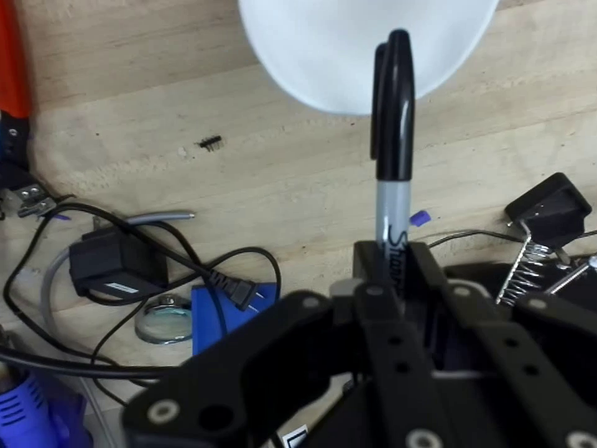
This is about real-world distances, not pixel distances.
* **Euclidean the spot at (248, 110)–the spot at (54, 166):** 13 cm
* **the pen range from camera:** 15 cm
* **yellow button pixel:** not found
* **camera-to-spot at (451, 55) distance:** 16 cm
